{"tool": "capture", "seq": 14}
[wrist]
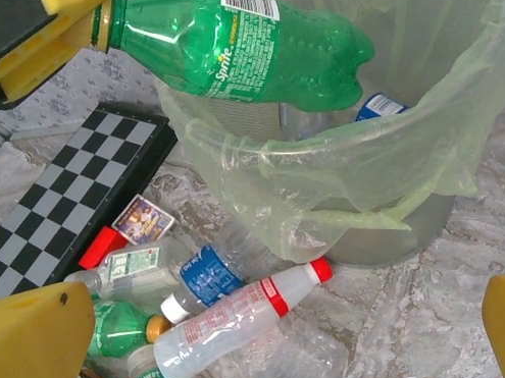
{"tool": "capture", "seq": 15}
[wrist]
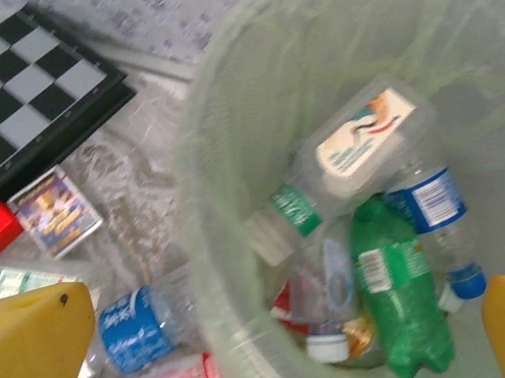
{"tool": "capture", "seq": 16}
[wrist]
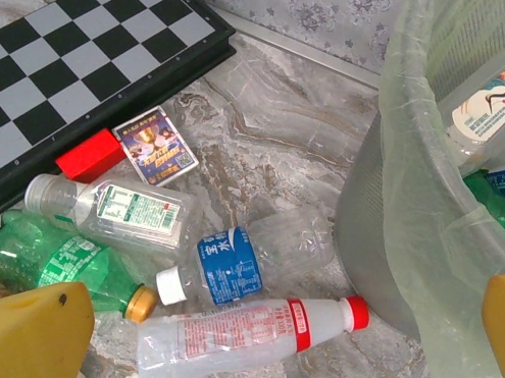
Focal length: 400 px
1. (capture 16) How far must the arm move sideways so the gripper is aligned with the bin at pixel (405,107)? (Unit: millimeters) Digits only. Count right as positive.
53
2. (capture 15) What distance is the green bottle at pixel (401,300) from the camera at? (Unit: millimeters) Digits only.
304
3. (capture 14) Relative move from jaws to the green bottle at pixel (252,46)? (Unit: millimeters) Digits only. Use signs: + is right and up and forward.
[-16, 35, 124]
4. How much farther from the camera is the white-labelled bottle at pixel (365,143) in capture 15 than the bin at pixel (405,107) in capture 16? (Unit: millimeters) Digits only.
106
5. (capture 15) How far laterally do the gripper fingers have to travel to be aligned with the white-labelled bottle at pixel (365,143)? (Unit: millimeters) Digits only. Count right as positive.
57
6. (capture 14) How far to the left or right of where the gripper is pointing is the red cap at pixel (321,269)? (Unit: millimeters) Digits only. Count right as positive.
42
